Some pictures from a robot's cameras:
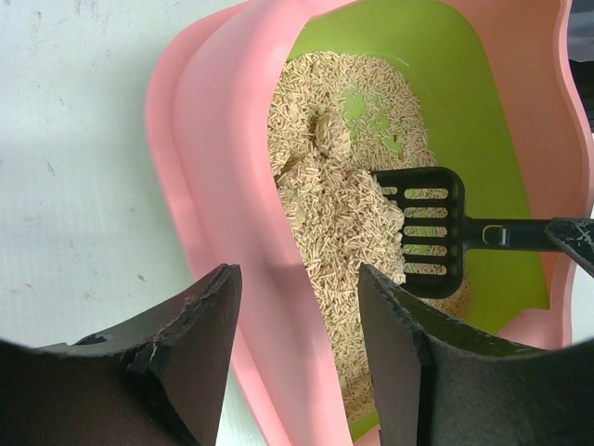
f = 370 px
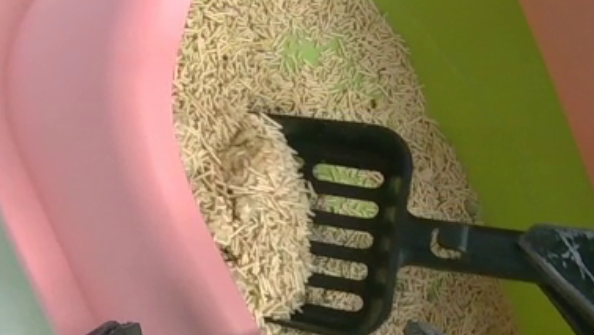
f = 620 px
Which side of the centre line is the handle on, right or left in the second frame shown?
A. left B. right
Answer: B. right
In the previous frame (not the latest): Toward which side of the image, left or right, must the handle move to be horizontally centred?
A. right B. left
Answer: B. left
